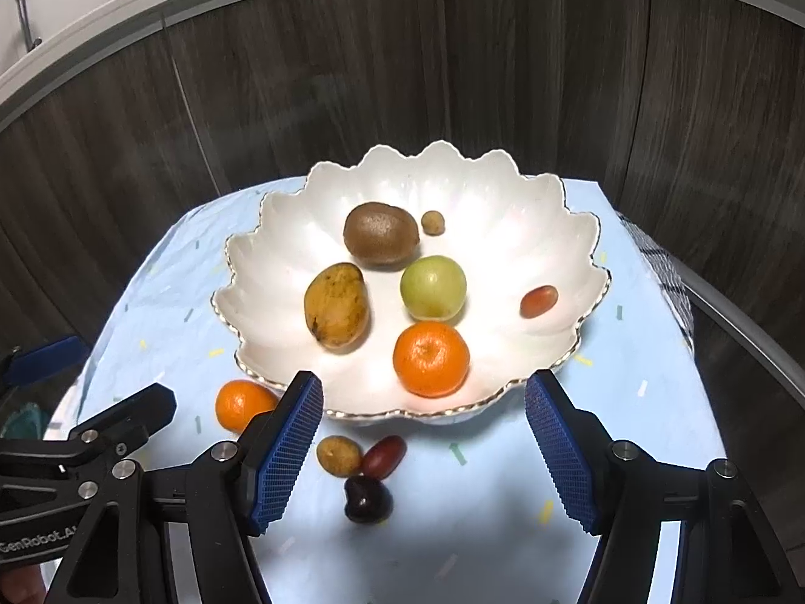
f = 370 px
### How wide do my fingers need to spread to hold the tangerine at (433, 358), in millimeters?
46 mm

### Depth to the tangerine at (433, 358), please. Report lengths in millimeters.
214 mm

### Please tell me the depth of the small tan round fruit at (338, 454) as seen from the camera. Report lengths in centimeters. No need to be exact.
19 cm

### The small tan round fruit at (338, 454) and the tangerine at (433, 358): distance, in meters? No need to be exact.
0.08 m

